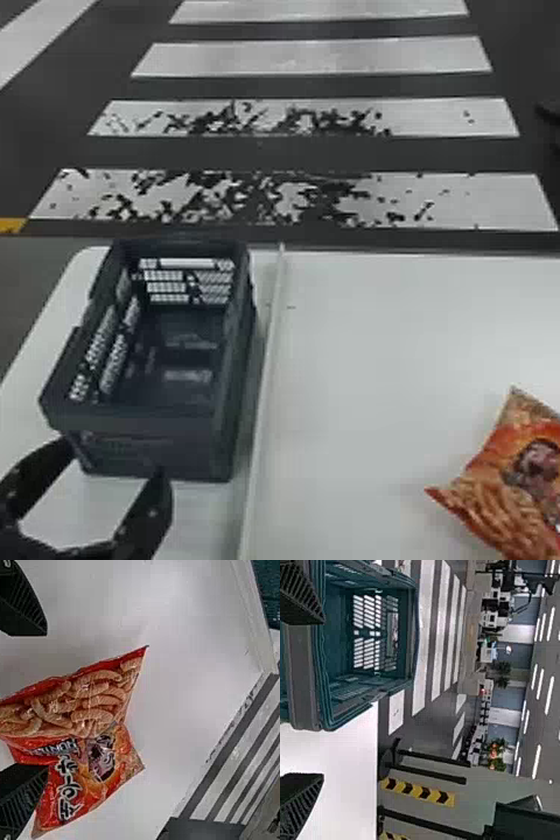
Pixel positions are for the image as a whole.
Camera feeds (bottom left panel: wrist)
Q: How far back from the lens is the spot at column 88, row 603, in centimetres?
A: 26.7 cm.
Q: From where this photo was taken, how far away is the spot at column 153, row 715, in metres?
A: 0.423 m.
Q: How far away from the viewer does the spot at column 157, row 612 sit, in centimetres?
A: 33.6 cm.
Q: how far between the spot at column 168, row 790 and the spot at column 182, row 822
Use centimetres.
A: 264.4 cm.
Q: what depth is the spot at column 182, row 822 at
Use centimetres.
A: 288.4 cm.
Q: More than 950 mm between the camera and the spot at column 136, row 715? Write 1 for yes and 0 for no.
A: 0
